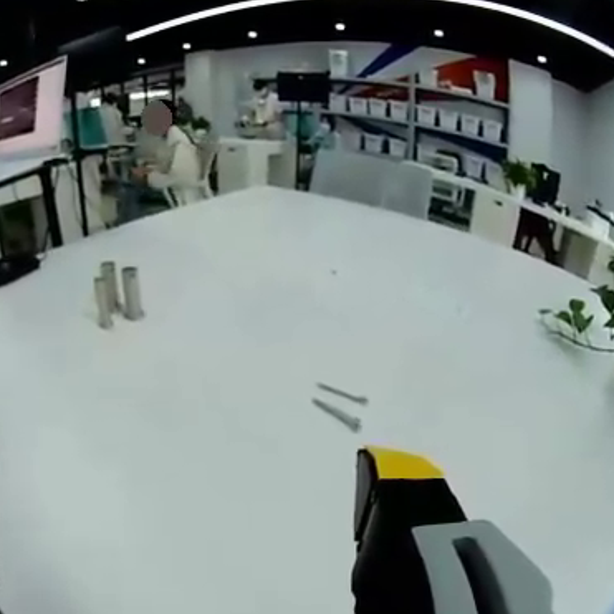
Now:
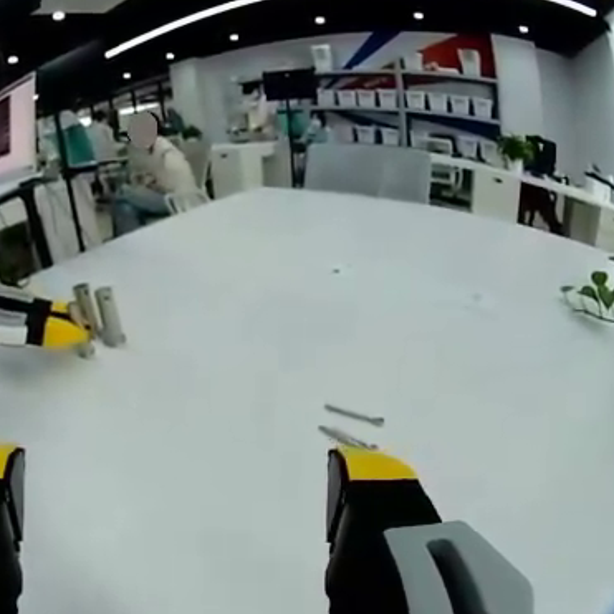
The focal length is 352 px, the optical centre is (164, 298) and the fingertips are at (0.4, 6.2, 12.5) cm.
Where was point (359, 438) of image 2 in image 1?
[345, 412]
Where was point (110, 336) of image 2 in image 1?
[131, 311]
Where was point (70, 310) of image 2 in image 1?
[95, 285]
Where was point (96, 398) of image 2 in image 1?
[111, 369]
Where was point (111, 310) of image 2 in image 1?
[134, 288]
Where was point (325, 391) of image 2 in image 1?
[318, 373]
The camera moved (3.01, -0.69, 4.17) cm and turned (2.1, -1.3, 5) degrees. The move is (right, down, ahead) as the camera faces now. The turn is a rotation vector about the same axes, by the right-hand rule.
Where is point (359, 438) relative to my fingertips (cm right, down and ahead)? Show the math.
In image 1: (345, 412)
Lens distortion: too large to triangulate
Estimated depth ≈ 21.8 cm
Right of the camera ≈ 14.5 cm
Down from the camera ≈ 10.4 cm
From the fingertips = (right, down, depth) - fingertips = (14.5, 10.4, 21.8) - (0.4, 6.2, 12.5) = (14.1, 4.2, 9.3) cm
Is that point where the fingertips would close? no
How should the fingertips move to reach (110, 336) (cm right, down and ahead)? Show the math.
In image 1: (131, 311)
Lens distortion: small
Without the rotation = (131, 311) rotated by (-2.1, 1.3, -5) degrees = (141, 326)
Disparity in x = 141 - 110 = 31 px
Pixels from centre = 141 - 164 = -23 px
Depth = (focal length × move right - pixels from centre × move ahead) / disparity = (352 × 3.01 - (-23) × 4.17) / 31 = (1059.52 - (-95.91)) / 31 = 1155.43 / 31 = 37.3 cm
Right of the camera ≈ -5.9 cm
Down from the camera ≈ 4.1 cm
From the fingertips = (right, down, depth) - fingertips = (-5.9, 4.1, 37.3) - (0.4, 6.2, 12.5) = (-6.3, -2.1, 24.8) cm
Is that point where the fingertips would close? no
